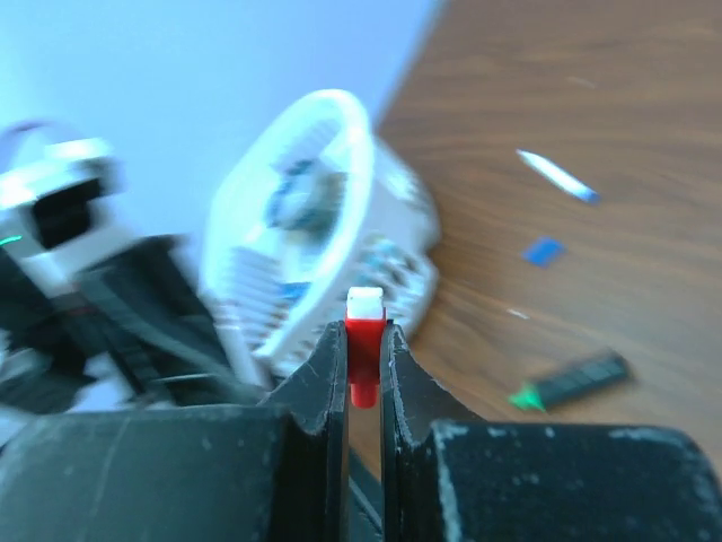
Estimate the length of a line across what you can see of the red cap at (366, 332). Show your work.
True span ≈ 3.8 cm
Edge pixels: (366, 287), (366, 408)
Apparent span = 408 - 287 = 121 px
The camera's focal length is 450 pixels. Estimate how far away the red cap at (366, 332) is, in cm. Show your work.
Distance = focal length · true span / apparent span = 450 · 3.8 / 121 = 14.1 cm
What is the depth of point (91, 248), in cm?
26.1
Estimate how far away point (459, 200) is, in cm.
56.1
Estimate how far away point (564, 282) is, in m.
0.41
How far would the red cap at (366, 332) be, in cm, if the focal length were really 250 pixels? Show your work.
Distance = focal length · true span / apparent span = 250 · 3.8 / 121 = 7.9 cm
